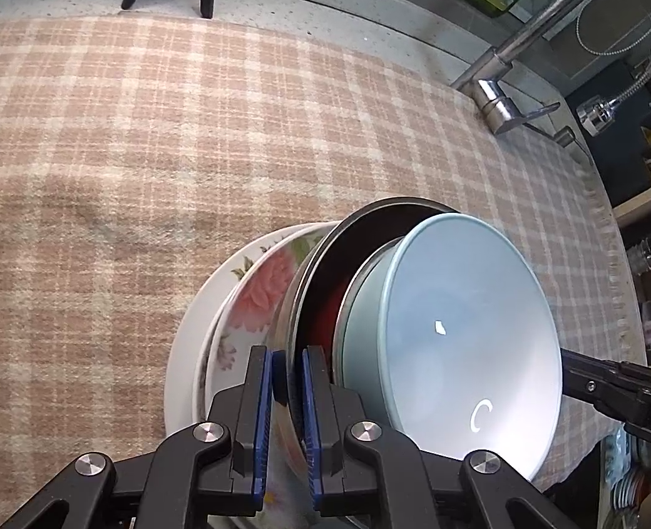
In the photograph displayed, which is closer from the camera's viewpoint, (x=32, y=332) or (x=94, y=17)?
(x=32, y=332)

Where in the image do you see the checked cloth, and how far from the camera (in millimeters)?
[43, 191], 175 millimeters

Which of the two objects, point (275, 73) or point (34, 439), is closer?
point (34, 439)

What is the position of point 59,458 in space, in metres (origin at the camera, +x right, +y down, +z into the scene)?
(-0.132, 0.101, 0.142)

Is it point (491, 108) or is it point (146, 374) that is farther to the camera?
point (491, 108)

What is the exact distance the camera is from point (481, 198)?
0.356 m

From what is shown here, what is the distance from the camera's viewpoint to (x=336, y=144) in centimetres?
28.5

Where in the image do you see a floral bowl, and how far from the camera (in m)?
(260, 292), 0.171 m

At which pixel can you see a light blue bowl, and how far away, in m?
(470, 335), 0.154 m

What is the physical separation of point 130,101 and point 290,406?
22.3cm

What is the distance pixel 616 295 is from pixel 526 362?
512mm

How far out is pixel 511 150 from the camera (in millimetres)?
430

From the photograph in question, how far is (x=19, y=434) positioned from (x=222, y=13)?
0.410 meters

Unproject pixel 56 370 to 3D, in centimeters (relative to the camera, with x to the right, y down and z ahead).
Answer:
(-13.6, 5.6, 15.7)

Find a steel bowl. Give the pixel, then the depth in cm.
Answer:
[326,253], 13.7 cm

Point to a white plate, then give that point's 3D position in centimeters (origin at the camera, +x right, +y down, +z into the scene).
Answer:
[185,360], at (-6.4, 4.5, 16.6)

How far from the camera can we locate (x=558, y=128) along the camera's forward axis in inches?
24.59

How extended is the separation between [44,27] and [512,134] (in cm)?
53.5

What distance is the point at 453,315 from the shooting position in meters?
0.151

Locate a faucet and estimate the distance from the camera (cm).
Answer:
[547,16], 29.7 cm

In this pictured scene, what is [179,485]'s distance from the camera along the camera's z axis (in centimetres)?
5.8

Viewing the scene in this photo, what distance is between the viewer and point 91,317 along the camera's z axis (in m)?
0.174

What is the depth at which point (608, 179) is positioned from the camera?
1.875ft
